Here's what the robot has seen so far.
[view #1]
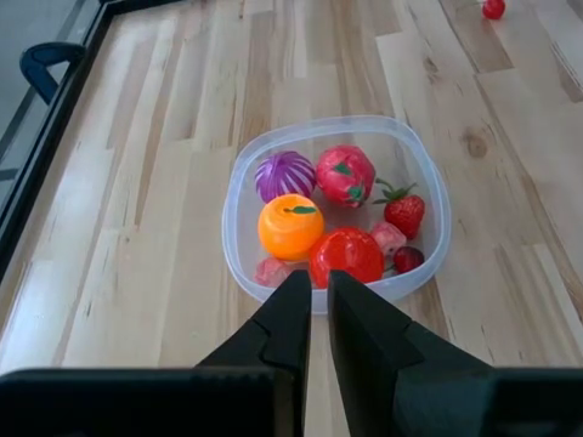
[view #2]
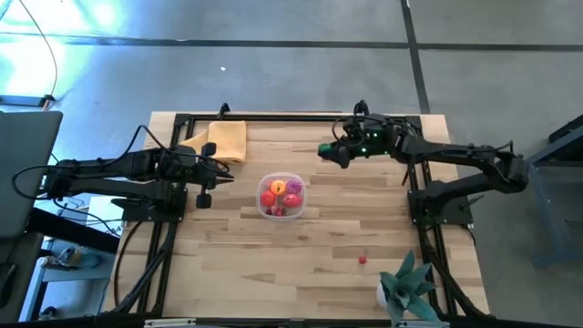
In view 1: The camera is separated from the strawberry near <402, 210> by 303 millimetres.
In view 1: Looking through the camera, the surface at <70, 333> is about 338 millimetres away.
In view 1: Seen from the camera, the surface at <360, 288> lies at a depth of 93 millimetres.
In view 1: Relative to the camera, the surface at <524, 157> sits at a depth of 354 millimetres.
